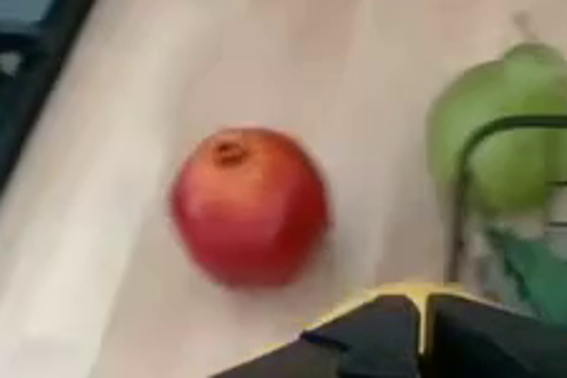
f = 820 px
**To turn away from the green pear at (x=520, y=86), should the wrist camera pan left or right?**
Left

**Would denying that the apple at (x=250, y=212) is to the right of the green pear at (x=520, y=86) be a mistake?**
No

